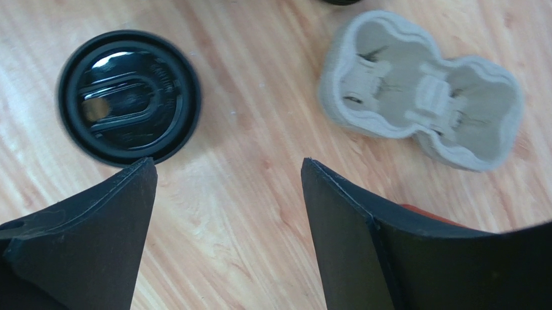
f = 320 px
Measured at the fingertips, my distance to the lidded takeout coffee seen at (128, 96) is 8.5 cm.
